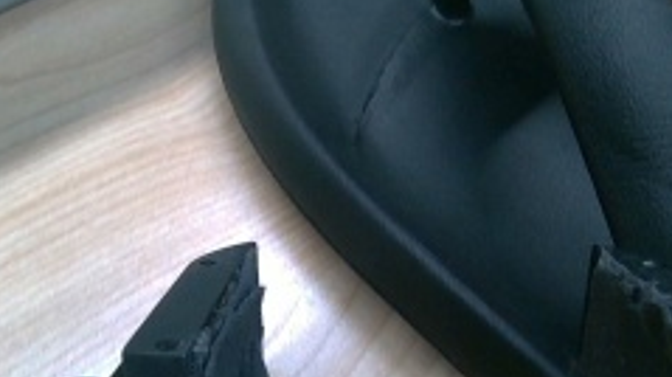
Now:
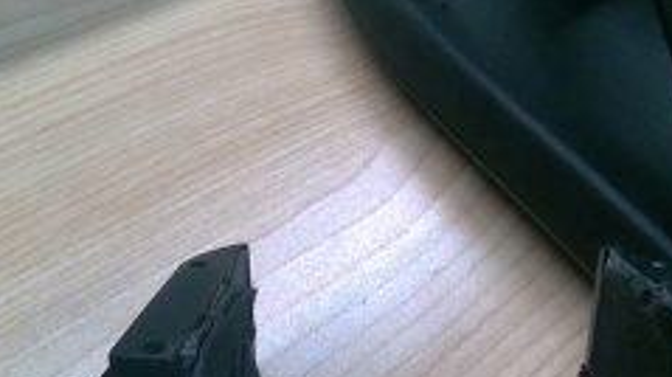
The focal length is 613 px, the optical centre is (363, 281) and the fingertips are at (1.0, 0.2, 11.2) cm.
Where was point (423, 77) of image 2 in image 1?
[338, 226]
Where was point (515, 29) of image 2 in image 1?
[437, 161]
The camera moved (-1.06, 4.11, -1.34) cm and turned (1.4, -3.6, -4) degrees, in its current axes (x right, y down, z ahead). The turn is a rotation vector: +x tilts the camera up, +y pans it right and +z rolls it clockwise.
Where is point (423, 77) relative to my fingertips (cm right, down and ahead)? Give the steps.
In image 1: (338, 226)
Lens distortion: small
Without the rotation = (338, 226) rotated by (-1.4, 3.6, 4) degrees = (380, 241)
Parallax in y = 241 - 77 = 164 px
Pixels from centre = 241 - 281 = -40 px
Depth = (focal length × move down - pixels from centre × move ahead) / parallax = (613 × 4.11 - (-40) × (-1.34)) / 164 = (2519.43 - 53.6) / 164 = 2465.83 / 164 = 15.0 cm
Right of the camera = (x - centre x) × depth / focal length = (423 - 363) × 15.0 / 613 = 1.5 cm
Down from the camera = (y - centre y) × depth / focal length = (77 - 281) × 15.0 / 613 = -5.0 cm
Offset = (right, down, depth) - fingertips = (1.5, -5.0, 15.0) - (1.0, 0.2, 11.2) = (0.5, -5.2, 3.8) cm
Would the fingertips close on that exact spot? no
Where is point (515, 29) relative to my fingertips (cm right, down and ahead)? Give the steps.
In image 1: (437, 161)
Lens distortion: small
Without the rotation = (437, 161) rotated by (-1.4, 3.6, 4) degrees = (484, 182)
Parallax in y = 182 - 29 = 153 px
Pixels from centre = 182 - 281 = -99 px
Depth = (focal length × move down - pixels from centre × move ahead) / parallax = (613 × 4.11 - (-99) × (-1.34)) / 153 = (2519.43 - 132.66) / 153 = 2386.77 / 153 = 15.6 cm
Right of the camera = (x - centre x) × depth / focal length = (515 - 363) × 15.6 / 613 = 3.9 cm
Down from the camera = (y - centre y) × depth / focal length = (29 - 281) × 15.6 / 613 = -6.4 cm
Offset = (right, down, depth) - fingertips = (3.9, -6.4, 15.6) - (1.0, 0.2, 11.2) = (2.9, -6.6, 4.4) cm
Would the fingertips close on that exact spot? no
